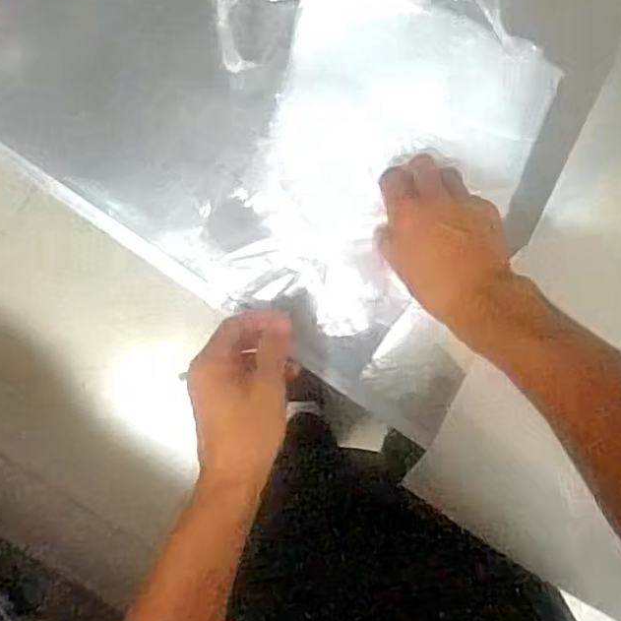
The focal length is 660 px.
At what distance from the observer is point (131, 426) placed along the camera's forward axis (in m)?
1.423

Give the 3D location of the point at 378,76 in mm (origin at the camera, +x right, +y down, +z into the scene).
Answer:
(58, -199, 550)

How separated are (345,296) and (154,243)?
164 mm

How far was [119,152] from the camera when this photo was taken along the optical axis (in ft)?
1.841

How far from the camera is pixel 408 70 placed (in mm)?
551

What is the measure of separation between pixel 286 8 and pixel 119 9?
14.6 cm

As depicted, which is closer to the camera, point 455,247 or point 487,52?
point 455,247

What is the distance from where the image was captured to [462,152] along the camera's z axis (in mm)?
557

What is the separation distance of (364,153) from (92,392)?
1.021m

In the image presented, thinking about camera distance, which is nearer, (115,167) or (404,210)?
(404,210)

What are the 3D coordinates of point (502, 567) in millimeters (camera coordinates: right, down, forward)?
(174, 231, 606)

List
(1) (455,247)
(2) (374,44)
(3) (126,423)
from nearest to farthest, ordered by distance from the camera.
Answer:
(1) (455,247) → (2) (374,44) → (3) (126,423)

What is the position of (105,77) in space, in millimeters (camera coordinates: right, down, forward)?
(-174, -199, 566)

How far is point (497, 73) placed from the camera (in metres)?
0.555

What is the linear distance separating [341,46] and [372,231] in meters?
0.158

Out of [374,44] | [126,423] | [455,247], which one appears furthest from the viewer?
[126,423]

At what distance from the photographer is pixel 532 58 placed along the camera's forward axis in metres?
0.561

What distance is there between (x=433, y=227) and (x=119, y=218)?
258 millimetres

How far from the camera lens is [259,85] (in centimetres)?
55.3

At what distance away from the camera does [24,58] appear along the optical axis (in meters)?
0.561

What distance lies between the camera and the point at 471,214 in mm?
469

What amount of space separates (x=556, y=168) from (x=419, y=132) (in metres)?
0.128
